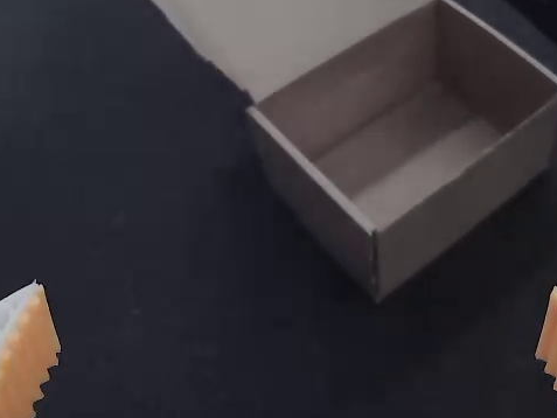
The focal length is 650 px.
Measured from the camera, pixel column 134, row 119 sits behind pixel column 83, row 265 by 7.5 centimeters.
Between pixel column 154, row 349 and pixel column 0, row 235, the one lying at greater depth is pixel column 0, row 235.
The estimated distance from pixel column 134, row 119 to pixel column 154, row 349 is 21.7 centimeters.
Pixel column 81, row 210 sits 50.4 centimeters from the camera.
